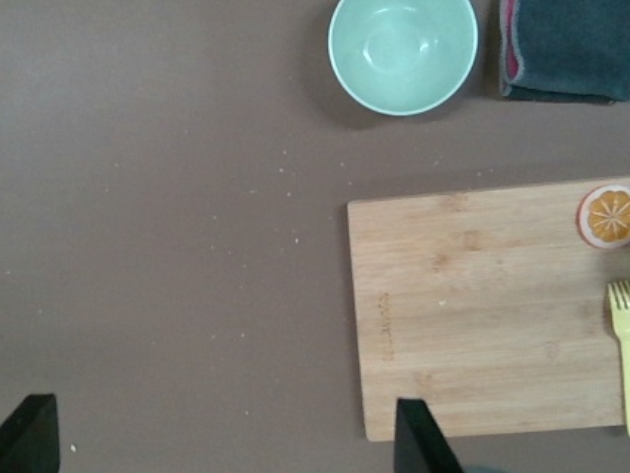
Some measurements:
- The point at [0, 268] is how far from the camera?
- roughly 54.9 cm
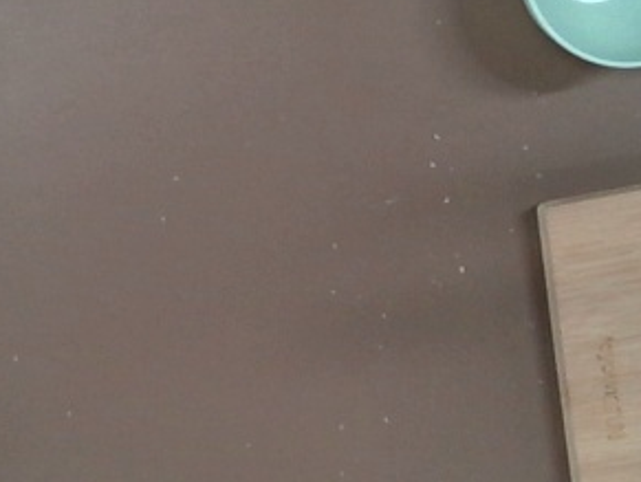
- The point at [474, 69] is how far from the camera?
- roughly 51.9 cm
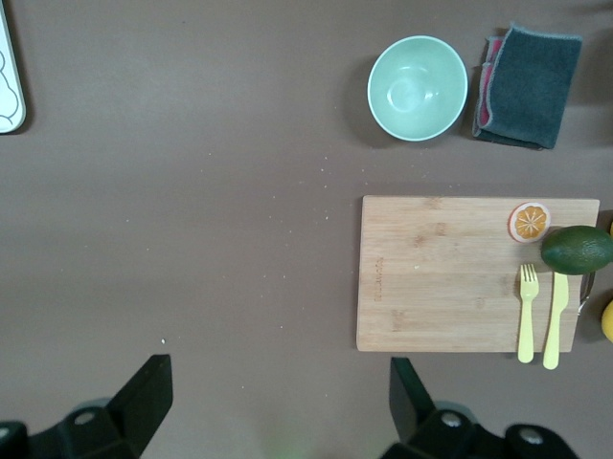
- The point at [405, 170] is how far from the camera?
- roughly 51.6 cm
